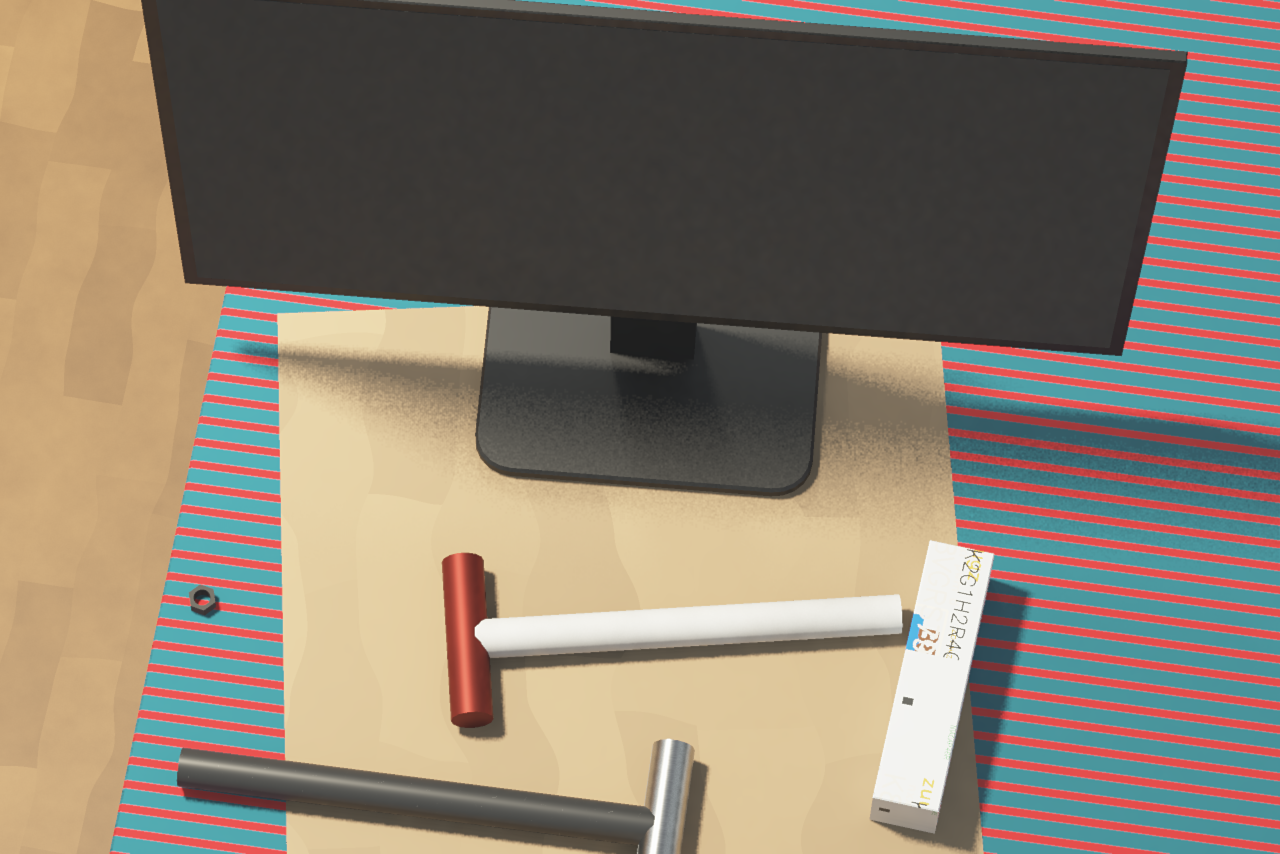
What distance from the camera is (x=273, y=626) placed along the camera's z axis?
10.230ft

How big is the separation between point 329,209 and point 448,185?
0.087 meters

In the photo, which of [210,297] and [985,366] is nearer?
[985,366]

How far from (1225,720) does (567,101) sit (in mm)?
602

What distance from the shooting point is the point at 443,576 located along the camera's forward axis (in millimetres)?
3117

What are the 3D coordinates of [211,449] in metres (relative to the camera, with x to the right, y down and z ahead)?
(-0.279, 0.015, 3.172)

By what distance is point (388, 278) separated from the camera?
3.103 meters

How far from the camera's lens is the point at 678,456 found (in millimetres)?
3163

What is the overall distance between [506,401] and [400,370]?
2.98 inches

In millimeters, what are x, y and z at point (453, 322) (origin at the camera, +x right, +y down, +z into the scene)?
(-123, -69, 3214)

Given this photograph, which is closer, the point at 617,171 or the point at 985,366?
the point at 617,171

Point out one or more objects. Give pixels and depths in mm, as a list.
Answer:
- hammer (624, 630): 3093 mm

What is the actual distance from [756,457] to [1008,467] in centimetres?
16.5

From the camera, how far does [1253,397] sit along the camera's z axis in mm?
3198

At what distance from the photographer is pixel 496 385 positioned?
3.183m

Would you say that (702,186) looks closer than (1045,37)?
Yes

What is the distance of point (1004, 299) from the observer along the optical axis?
10.043 ft

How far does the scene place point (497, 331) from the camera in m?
3.201
